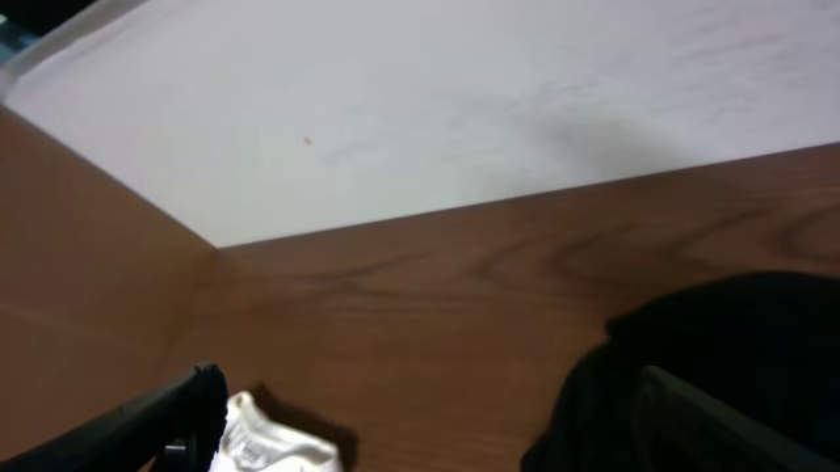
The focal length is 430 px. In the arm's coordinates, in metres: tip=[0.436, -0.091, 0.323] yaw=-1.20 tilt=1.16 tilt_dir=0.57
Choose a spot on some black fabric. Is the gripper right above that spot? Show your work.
Black fabric: at (739, 333)
Where the gripper would land: below the picture
Gap right in the picture ~ 0.148 m
Gap up in the picture ~ 0.122 m
Picture right, in the arm's axes = (cos(yaw), sin(yaw)) = (cos(-1.20), sin(-1.20)) = (0.362, -0.932)
Picture up, in the arm's axes = (-sin(yaw), cos(yaw)) = (0.932, 0.362)
Move = gap right * picture right + gap up * picture up = 0.148 * (0.362, -0.932) + 0.122 * (0.932, 0.362) = (0.167, -0.094) m
Goal = tip + move = (0.436, -0.091) + (0.167, -0.094) = (0.603, -0.185) m
Distance to move = sqrt(0.167**2 + (-0.094)**2) = 0.192 m
Lined up (within 0.02 m)? 0.192 >= 0.02, so no
